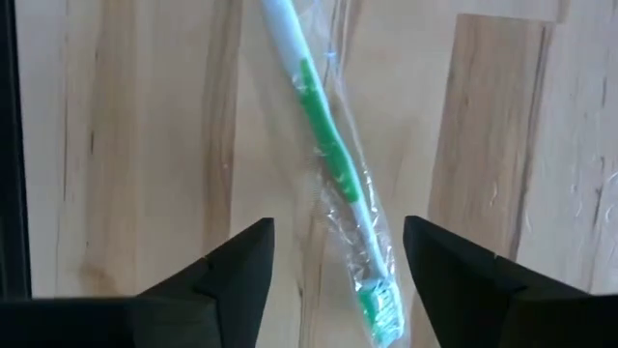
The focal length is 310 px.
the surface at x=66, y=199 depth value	0.141 m.
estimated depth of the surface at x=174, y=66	0.131 m.
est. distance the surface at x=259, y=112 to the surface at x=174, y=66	0.041 m.
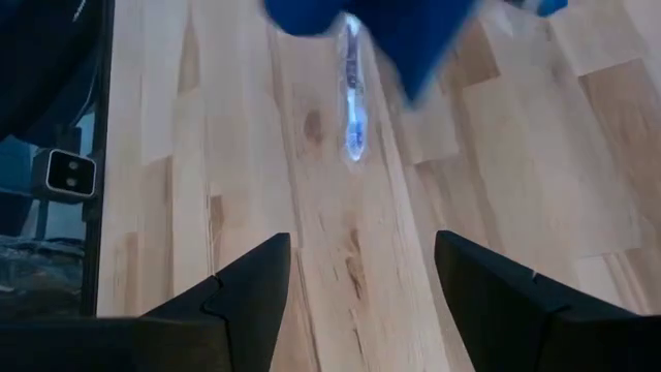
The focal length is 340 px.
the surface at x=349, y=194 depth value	0.267 m.
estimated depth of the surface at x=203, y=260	0.297 m.
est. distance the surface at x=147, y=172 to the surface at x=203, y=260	0.125 m.
